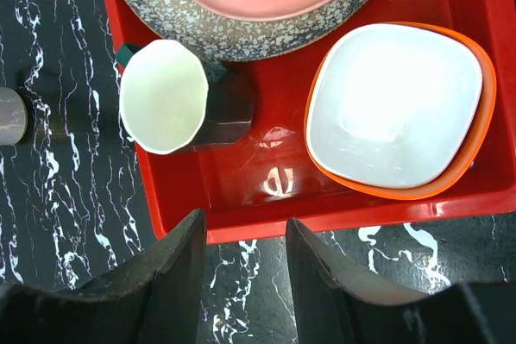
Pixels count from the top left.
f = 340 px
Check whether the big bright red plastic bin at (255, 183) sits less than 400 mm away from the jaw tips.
Yes

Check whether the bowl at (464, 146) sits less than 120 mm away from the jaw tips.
No

